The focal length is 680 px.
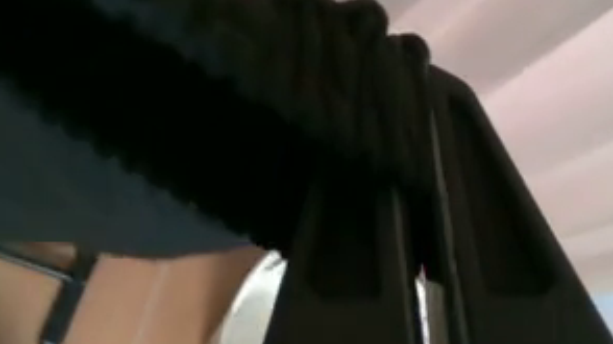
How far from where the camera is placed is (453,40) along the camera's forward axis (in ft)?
2.541

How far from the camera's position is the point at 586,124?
86.0 cm

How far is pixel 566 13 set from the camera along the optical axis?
656mm

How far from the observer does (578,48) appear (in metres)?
0.715

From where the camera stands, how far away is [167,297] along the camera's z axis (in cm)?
125.7

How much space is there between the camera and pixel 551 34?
2.270 ft

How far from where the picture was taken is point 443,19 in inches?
29.50
